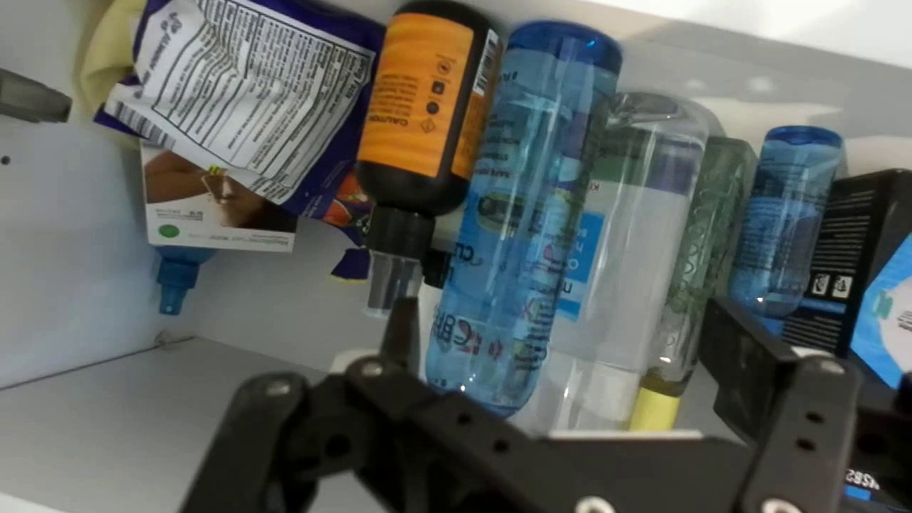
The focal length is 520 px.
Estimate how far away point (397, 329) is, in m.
0.134
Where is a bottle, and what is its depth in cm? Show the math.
Pixel: (432, 95)
Edge pixels: (360, 146), (471, 171)
Apparent size = sqrt((471 - 360)^2 + (171 - 146)^2) = 114 px
True size ≈ 4.4 cm
Distance from the camera = focal length * true size / apparent size = 520 * 4.4 / 114 = 20.1 cm
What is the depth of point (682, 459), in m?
0.090
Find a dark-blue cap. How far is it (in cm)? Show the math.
Pixel: (565, 40)
Edge pixels: (515, 30), (622, 55)
Apparent size = sqrt((622 - 515)^2 + (55 - 30)^2) = 110 px
True size ≈ 4.2 cm
Distance from the camera = focal length * true size / apparent size = 520 * 4.2 / 110 = 19.9 cm
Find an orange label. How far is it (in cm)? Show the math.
Pixel: (429, 41)
Edge pixels: (375, 83), (456, 102)
Apparent size = sqrt((456 - 375)^2 + (102 - 83)^2) = 83 px
True size ≈ 3.3 cm
Distance from the camera = focal length * true size / apparent size = 520 * 3.3 / 83 = 20.7 cm
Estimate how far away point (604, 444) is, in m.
0.094
